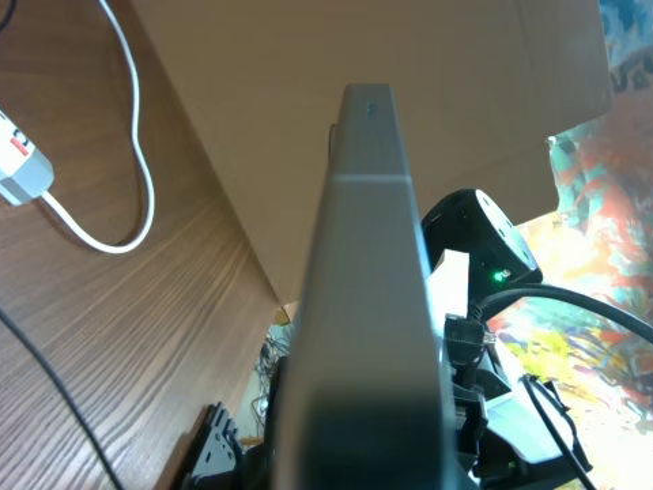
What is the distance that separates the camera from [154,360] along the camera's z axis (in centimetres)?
58.1

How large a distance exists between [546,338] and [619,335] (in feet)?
1.419

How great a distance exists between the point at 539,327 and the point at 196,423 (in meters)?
2.388

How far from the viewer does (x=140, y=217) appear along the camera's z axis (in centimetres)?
64.6

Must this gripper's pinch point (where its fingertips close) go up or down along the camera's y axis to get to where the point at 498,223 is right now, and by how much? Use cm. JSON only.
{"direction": "up", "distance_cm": 4.6}

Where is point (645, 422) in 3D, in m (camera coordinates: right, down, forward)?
(2.014, 1.124, 2.577)

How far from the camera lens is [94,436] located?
18.27 inches

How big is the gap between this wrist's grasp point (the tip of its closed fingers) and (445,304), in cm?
7.2

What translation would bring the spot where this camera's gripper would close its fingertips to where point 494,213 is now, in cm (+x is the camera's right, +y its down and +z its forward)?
(8.7, -5.2, 14.6)

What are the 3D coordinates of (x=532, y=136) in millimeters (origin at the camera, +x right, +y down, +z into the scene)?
(408, -214, 835)

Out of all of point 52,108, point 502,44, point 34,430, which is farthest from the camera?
point 502,44

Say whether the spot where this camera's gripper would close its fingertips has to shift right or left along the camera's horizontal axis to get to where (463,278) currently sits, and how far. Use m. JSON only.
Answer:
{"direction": "right", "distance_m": 0.046}

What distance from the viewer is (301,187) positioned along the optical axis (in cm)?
92.2

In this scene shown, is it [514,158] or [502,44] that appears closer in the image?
[502,44]

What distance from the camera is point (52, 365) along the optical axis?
0.447 m

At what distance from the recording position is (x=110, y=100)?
67.0cm

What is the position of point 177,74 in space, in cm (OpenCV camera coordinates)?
(-27.9, -32.3, 85.9)

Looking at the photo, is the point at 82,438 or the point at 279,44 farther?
the point at 279,44

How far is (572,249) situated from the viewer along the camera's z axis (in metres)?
2.350

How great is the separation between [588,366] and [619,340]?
9.47 inches

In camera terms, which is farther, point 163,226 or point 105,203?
point 163,226

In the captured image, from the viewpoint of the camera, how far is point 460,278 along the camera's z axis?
0.168 metres

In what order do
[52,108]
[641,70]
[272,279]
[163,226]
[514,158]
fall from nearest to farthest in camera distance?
1. [52,108]
2. [163,226]
3. [514,158]
4. [272,279]
5. [641,70]

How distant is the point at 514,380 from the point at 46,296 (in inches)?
17.66

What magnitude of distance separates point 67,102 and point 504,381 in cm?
59.8

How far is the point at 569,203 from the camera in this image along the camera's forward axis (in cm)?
227.6

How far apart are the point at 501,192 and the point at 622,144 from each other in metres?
1.789
